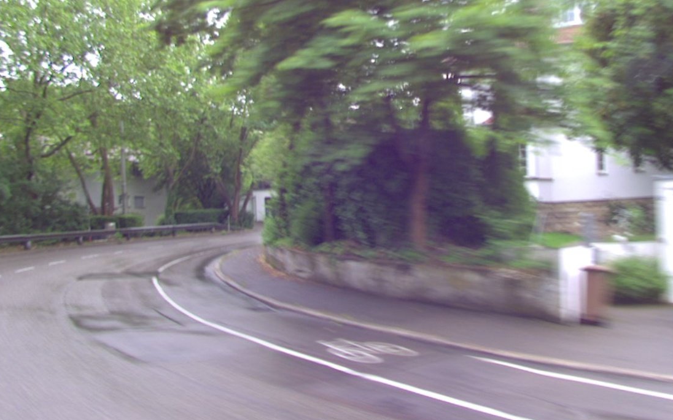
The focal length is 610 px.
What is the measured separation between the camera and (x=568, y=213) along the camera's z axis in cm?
2405

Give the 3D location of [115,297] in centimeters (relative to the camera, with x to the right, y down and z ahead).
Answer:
(-502, 194, 1407)

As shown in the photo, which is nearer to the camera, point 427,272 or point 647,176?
point 427,272

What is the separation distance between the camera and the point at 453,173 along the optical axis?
507 inches

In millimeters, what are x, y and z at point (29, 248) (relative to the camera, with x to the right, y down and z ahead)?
(-14994, 1847, 30483)

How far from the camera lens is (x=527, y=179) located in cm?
1517

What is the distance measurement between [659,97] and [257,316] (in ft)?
42.8

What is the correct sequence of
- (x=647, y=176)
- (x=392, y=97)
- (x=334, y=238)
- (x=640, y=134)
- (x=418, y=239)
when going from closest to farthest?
(x=392, y=97), (x=418, y=239), (x=334, y=238), (x=640, y=134), (x=647, y=176)

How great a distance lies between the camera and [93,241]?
3864cm

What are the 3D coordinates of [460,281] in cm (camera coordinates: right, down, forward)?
(216, 121, 1052)

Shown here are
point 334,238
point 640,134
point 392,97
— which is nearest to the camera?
point 392,97

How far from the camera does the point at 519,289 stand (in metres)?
9.67

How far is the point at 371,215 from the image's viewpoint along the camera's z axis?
44.2ft

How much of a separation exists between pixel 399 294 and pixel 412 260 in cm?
74

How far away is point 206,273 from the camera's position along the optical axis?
1914cm

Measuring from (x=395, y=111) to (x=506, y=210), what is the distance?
357 cm

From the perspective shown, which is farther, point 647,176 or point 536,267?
point 647,176

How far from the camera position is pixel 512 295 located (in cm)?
974

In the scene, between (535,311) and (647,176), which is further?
(647,176)

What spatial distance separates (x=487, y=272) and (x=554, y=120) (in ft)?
13.5

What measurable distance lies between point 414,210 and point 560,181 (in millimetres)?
14274

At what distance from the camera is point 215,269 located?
19302 mm

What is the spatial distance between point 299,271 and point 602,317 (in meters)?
8.41
